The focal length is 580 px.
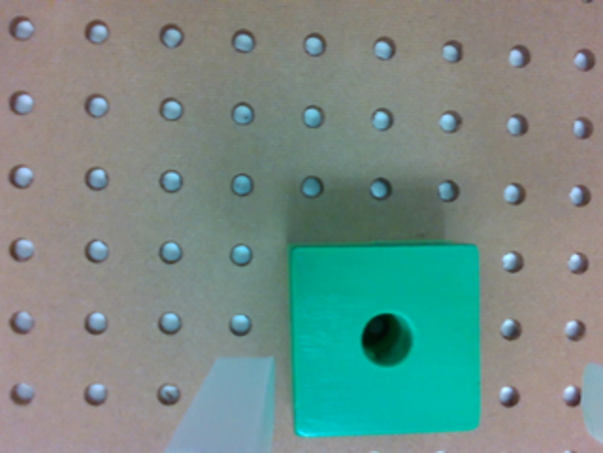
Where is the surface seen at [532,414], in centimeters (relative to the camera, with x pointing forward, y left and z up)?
(22.2, -8.7, -7.2)

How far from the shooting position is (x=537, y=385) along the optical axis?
22.2 centimetres

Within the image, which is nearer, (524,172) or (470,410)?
(470,410)

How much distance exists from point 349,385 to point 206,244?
0.233 ft

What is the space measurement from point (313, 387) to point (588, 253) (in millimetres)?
119

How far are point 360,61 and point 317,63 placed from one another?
16mm

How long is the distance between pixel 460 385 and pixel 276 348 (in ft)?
0.217

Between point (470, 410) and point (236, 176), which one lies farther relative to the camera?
point (236, 176)

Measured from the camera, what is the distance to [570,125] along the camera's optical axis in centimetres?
21.9

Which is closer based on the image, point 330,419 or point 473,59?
point 330,419

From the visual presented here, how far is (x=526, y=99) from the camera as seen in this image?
0.217 meters

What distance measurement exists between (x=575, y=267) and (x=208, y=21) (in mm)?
164

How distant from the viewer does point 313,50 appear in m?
0.212

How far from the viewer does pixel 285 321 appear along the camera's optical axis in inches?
8.36

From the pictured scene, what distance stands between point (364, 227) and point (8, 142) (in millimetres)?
129

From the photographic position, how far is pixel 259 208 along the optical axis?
21.0 centimetres

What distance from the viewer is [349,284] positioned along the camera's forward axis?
0.182 meters

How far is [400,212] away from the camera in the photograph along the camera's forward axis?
215mm

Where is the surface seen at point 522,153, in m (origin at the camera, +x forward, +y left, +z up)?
(0.218, -0.082, 0.027)

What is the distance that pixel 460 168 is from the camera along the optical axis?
21.6cm

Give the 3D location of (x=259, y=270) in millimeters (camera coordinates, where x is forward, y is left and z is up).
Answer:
(211, 16, -17)
